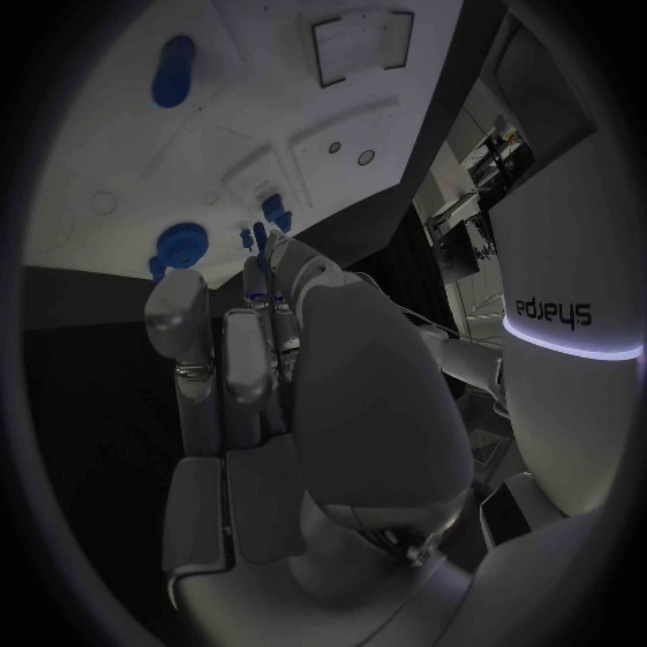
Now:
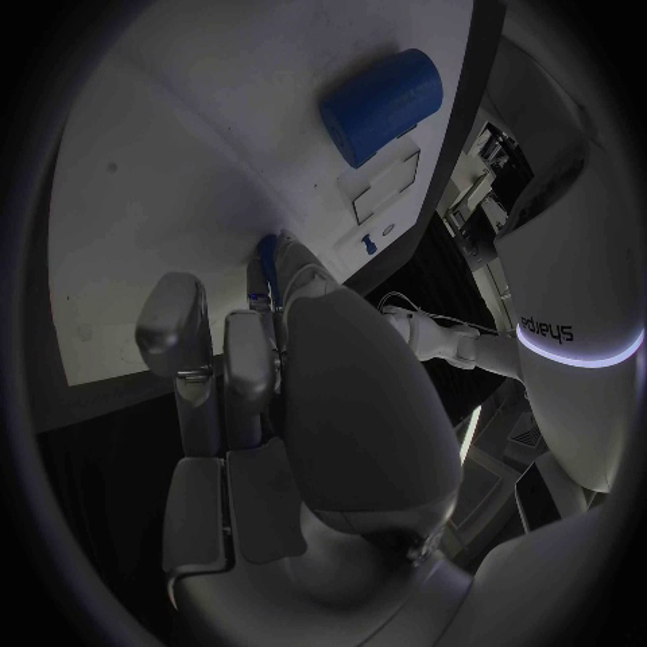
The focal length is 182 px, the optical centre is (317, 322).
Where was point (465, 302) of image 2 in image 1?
[433, 311]
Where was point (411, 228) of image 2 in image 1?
[393, 189]
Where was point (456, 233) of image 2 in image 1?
[434, 243]
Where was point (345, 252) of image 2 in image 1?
[306, 167]
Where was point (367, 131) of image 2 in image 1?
moved
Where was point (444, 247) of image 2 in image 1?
[420, 252]
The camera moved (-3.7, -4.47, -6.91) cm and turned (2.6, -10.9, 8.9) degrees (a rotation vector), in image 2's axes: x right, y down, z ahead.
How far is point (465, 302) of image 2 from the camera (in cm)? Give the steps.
Same point in image 1: (433, 311)
Lens distortion: too large to triangulate
Estimated depth ≈ 108.5 cm
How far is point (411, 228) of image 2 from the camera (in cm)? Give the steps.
Same point in image 1: (393, 189)
Lens distortion: too large to triangulate
Estimated depth ≈ 32.1 cm
